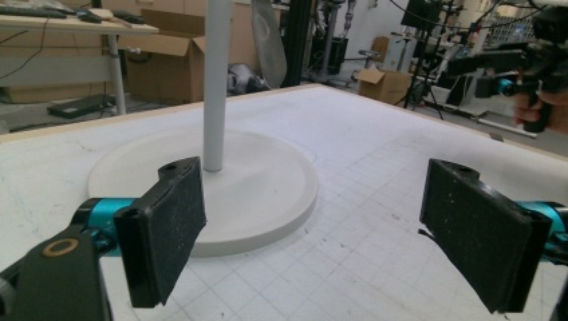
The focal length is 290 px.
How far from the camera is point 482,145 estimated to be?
19.48 inches

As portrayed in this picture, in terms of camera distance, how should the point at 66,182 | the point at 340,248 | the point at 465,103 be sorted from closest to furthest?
the point at 340,248, the point at 66,182, the point at 465,103

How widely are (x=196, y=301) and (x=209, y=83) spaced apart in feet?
0.547

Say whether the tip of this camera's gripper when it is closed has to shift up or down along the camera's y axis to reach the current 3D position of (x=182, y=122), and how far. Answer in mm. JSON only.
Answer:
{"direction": "up", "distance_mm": 62}

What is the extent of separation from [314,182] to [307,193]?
0.022 metres

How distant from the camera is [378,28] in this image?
379.2cm

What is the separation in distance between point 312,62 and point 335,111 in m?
3.313

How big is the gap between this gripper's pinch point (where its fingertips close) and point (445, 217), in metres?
0.048

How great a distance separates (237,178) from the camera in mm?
278

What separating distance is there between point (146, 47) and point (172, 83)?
296 mm

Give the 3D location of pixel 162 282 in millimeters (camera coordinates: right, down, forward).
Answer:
(-31, 31, 74)

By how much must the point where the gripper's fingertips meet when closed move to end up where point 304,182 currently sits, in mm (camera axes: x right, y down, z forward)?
(11, 14, 173)

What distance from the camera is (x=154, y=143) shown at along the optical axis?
12.51 inches

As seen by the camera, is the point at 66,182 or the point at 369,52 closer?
the point at 66,182

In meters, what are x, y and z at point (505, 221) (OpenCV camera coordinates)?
(0.051, 0.014, 0.067)

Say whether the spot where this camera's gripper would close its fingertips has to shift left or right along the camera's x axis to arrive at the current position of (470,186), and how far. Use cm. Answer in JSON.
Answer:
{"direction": "right", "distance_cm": 4.2}

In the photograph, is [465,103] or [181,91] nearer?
[181,91]

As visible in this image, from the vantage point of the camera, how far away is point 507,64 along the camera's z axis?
0.354 meters

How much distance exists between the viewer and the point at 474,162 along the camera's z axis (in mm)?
421

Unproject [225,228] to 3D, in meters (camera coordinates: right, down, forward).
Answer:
(-0.043, 0.050, 0.215)

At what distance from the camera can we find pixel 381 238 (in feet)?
0.796

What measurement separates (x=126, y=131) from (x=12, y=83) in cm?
167.9

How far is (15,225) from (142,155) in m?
0.112

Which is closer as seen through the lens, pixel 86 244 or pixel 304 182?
pixel 86 244

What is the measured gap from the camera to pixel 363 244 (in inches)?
9.23

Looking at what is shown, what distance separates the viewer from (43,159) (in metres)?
0.283

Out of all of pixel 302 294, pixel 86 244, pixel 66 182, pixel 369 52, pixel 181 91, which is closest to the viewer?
pixel 86 244
